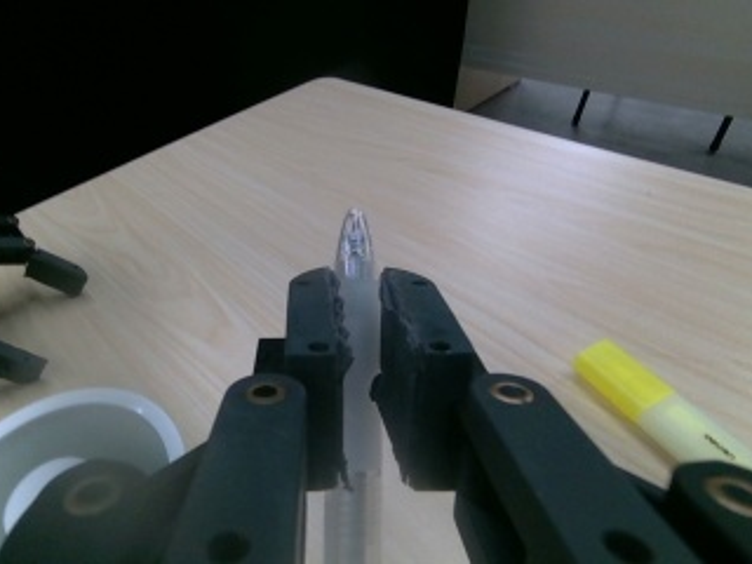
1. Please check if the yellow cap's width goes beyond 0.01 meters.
Yes
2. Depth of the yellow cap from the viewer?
0.250 meters
